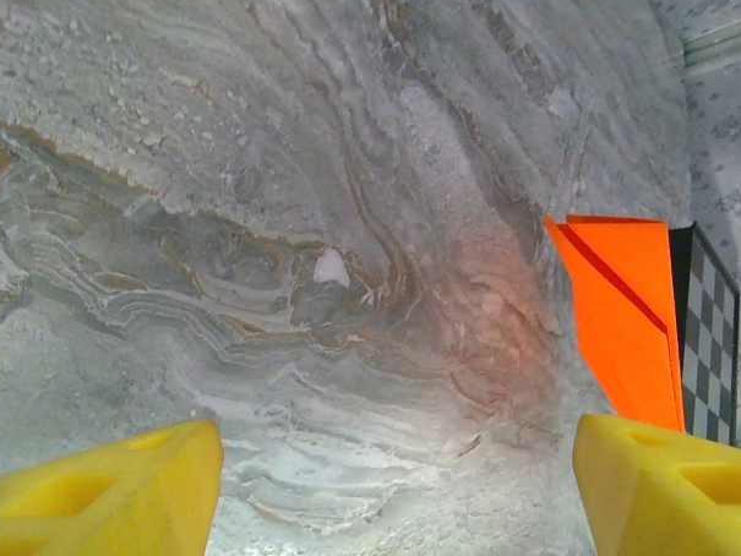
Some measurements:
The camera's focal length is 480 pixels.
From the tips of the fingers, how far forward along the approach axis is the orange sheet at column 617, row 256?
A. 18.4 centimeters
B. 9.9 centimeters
A.
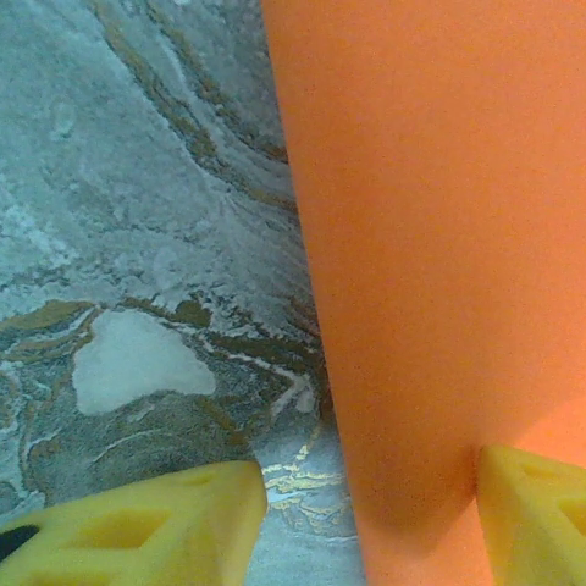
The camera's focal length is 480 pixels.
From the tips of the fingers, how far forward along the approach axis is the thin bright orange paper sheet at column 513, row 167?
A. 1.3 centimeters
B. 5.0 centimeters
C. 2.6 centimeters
A.
